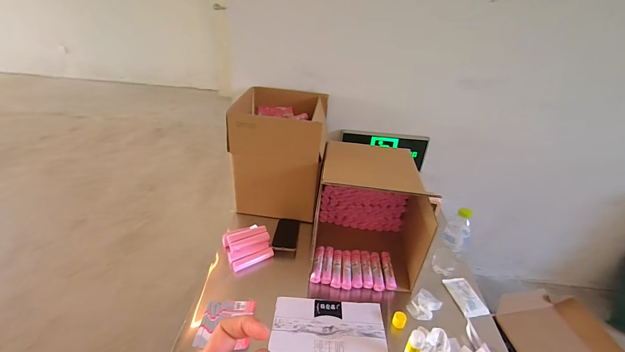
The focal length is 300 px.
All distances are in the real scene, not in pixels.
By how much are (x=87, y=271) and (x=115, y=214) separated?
0.417 metres

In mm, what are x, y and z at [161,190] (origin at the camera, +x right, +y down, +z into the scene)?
(-1089, 104, 2141)

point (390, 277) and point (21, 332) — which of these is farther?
point (21, 332)

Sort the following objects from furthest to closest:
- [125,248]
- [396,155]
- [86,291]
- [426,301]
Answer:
1. [125,248]
2. [86,291]
3. [396,155]
4. [426,301]

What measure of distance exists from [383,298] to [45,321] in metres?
1.485

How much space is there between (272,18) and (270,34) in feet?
0.198

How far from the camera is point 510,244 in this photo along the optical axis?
1.740 metres

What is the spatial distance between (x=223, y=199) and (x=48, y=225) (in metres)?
0.973

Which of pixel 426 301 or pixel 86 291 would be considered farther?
pixel 86 291

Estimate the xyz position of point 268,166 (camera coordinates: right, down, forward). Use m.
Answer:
(-0.147, -0.030, 0.983)

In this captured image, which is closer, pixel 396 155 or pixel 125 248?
pixel 396 155

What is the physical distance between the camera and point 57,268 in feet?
4.956

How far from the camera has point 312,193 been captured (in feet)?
3.323

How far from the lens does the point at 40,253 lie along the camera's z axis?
61.33 inches

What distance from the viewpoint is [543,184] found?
1.612 meters

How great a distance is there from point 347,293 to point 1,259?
71.51 inches

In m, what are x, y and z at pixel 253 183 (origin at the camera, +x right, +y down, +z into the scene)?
(-0.205, 0.025, 1.028)

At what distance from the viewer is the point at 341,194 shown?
1.023 m

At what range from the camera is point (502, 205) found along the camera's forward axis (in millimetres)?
1680

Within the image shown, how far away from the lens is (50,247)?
5.272 feet

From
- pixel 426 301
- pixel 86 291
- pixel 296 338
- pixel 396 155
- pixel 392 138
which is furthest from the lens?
pixel 86 291

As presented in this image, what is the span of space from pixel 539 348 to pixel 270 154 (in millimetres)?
1315

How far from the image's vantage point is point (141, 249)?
1.663 meters
